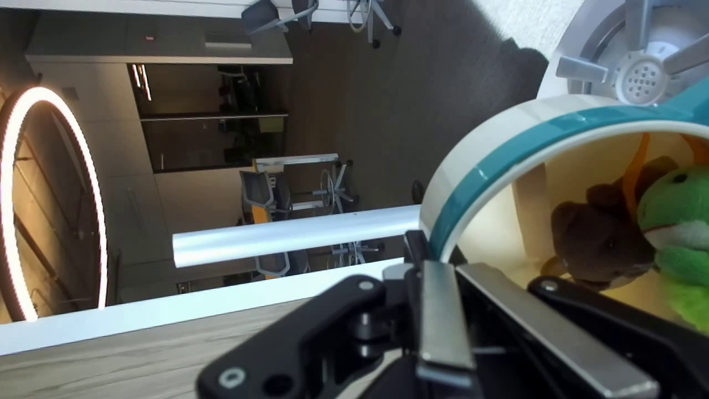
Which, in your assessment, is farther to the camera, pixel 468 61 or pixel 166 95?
pixel 166 95

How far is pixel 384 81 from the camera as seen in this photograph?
3.665 metres

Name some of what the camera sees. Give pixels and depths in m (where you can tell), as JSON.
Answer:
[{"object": "green toy", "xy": [678, 201]}, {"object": "brown toy", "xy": [601, 244], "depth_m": 0.179}]

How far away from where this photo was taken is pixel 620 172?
169 mm

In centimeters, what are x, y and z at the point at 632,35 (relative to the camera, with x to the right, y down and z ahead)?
(20.8, -12.6, 30.7)

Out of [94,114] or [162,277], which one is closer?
[94,114]

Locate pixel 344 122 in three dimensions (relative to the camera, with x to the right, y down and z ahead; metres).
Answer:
(-0.148, -0.956, 4.872)

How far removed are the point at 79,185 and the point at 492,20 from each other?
696.0cm

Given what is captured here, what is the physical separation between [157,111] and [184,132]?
0.552 meters

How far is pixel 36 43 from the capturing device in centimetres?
562.1

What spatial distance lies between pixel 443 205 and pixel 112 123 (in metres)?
7.608

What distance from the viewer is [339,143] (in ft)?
16.915

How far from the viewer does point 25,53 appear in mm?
5416

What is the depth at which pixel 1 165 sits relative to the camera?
291.3 cm

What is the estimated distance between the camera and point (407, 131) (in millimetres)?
3362

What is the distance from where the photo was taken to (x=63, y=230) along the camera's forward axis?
19.850ft

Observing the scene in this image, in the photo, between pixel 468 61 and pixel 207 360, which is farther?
pixel 468 61

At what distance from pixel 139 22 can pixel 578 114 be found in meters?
7.714
